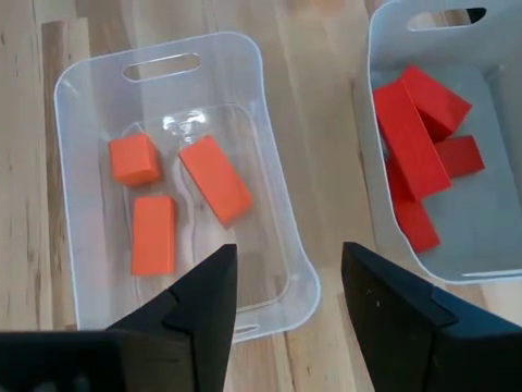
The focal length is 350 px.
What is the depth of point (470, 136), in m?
0.294
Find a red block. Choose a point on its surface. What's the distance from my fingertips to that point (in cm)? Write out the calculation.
Where the fingertips would meet: at (293, 257), depth ≈ 10.9 cm
Red block: at (407, 137), depth ≈ 26.9 cm
Forward = object depth - fingertip depth = 26.9 - 10.9 = 16.0 cm
Right of the fingertips ≈ 10.2 cm
Down from the fingertips ≈ -6.4 cm
Total distance = sqrt(forward^2 + right^2 + down^2) = sqrt(16.0^2 + 10.2^2 + (-6.4)^2) = 20.0 cm
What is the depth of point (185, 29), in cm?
33.7
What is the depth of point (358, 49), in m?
0.335
